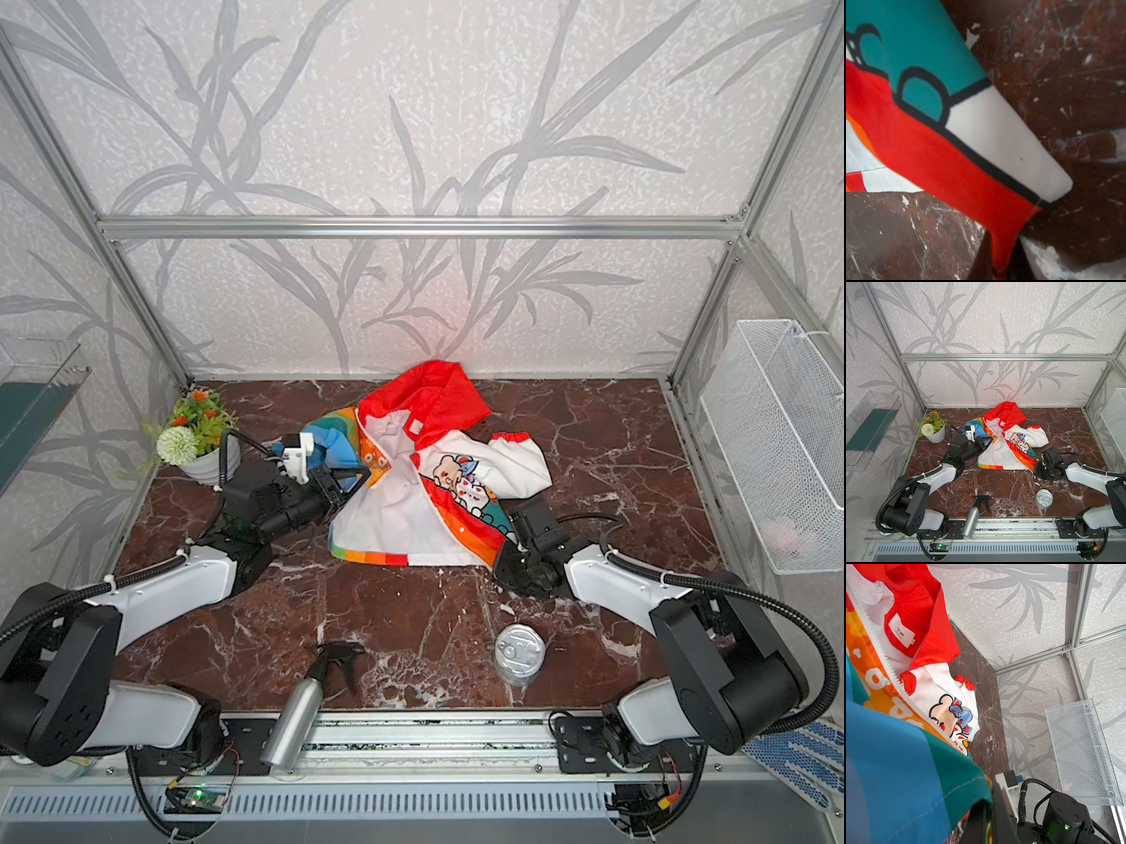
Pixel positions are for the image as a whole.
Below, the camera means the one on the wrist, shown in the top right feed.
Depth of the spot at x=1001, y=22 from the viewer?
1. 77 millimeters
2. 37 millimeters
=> 1
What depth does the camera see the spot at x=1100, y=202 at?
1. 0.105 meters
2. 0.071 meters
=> 2
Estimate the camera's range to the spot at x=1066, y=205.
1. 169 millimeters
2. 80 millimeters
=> 2
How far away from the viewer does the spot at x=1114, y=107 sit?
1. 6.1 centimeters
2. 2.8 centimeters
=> 1
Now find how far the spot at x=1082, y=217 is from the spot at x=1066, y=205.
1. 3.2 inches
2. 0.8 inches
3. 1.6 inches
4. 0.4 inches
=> 4
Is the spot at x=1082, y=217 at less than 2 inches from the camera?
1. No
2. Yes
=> 1
